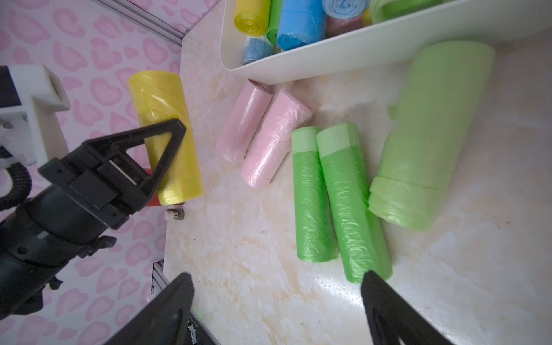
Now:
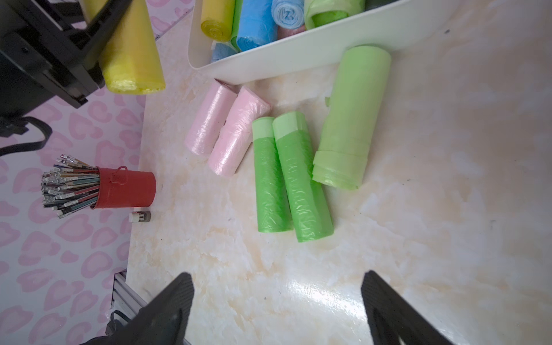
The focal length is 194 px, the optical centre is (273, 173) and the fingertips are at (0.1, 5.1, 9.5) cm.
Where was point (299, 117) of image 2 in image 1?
[351, 130]
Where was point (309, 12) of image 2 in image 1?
[378, 2]
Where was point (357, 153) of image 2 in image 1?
[434, 185]
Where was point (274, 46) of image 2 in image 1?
[325, 44]
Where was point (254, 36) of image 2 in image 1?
[299, 32]
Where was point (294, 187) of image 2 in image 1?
[345, 217]
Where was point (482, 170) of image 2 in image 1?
out of view
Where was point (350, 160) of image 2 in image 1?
[425, 194]
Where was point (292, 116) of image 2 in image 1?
[343, 129]
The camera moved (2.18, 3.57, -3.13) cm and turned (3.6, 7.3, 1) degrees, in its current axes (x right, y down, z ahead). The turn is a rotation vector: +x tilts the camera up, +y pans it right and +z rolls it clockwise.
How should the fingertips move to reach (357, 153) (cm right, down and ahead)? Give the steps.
In image 1: (434, 185)
Lens distortion: small
Corrected for the turn = (434, 185) rotated by (-3.6, -7.3, -1) degrees = (397, 193)
Shift in x = 397 − 357 = 40 px
Pixels from centre = 397 − 273 = 124 px
Depth = (focal length × move right − pixels from centre × move ahead) / shift = (194 × 2.18 − 124 × (-3.13)) / 40 = (422.92 − (-388.12)) / 40 = 811.04 / 40 = 20.3 cm
Right of the camera = (x − centre x) × depth / focal length = (357 − 273) × 20.3 / 194 = 8.8 cm
Down from the camera = (y − centre y) × depth / focal length = (153 − 173) × 20.3 / 194 = -2.1 cm
Offset = (right, down, depth) − fingertips = (8.8, -2.1, 20.3) − (0.1, 5.1, 9.5) = (8.7, -7.2, 10.8) cm
Is that point where the fingertips would close? no
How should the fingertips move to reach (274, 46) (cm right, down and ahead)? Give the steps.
In image 1: (325, 44)
Lens distortion: small
Corrected for the turn = (325, 44) rotated by (-3.6, -7.3, -1) degrees = (296, 63)
Shift in x = 296 − 274 = 22 px
Pixels from centre = 296 − 273 = 23 px
Depth = (focal length × move right − pixels from centre × move ahead) / shift = (194 × 2.18 − 23 × (-3.13)) / 22 = (422.92 − (-71.99)) / 22 = 494.91 / 22 = 22.5 cm
Right of the camera ≈ 0.1 cm
Down from the camera ≈ -13.8 cm
Offset = (right, down, depth) − fingertips = (0.1, -13.8, 22.5) − (0.1, 5.1, 9.5) = (0.0, -18.9, 13.0) cm
Is that point where the fingertips would close? no
